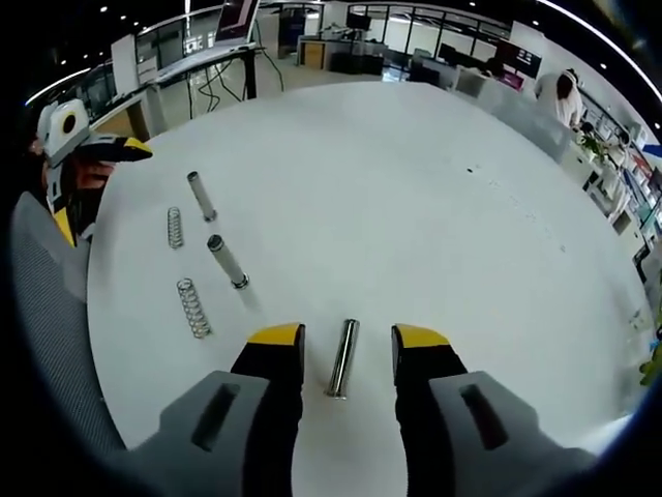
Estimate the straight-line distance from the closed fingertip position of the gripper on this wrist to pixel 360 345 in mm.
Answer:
33

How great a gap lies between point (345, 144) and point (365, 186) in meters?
0.121

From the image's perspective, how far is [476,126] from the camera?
520 mm

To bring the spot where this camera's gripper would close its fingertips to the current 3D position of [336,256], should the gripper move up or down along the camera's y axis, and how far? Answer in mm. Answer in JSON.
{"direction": "up", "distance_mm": 47}

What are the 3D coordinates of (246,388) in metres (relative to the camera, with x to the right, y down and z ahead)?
(-0.031, 0.050, 0.057)

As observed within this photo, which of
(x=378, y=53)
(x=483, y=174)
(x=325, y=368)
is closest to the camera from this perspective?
(x=325, y=368)

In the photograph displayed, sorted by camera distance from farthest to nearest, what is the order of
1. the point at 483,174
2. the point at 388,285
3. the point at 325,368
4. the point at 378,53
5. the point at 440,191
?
the point at 378,53, the point at 483,174, the point at 440,191, the point at 388,285, the point at 325,368

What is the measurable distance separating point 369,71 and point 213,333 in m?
4.597

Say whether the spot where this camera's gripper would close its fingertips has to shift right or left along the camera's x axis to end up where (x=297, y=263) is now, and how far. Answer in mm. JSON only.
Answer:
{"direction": "left", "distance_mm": 41}

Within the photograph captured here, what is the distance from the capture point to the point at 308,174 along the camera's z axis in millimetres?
287

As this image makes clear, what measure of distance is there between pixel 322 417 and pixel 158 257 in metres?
0.219

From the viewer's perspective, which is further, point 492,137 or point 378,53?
point 378,53

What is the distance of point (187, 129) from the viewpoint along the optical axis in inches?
14.54

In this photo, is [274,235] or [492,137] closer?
[274,235]

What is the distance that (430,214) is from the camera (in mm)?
258

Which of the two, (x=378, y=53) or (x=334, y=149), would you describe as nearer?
(x=334, y=149)

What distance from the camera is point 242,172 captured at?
280 millimetres

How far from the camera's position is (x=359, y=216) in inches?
9.50

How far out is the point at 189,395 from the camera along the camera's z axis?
1.88 inches

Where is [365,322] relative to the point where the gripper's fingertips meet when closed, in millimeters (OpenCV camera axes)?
(17, 3, 38)

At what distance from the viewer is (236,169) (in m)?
0.284

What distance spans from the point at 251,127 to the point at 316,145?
0.505 feet

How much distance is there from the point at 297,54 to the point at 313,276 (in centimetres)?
517.9

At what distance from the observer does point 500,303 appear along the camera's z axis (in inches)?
7.03

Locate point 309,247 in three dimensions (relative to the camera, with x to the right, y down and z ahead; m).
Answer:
(-0.027, 0.007, 0.206)

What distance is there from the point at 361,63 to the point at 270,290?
177.89 inches

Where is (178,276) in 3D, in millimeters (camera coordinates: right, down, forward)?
(-154, 35, 168)
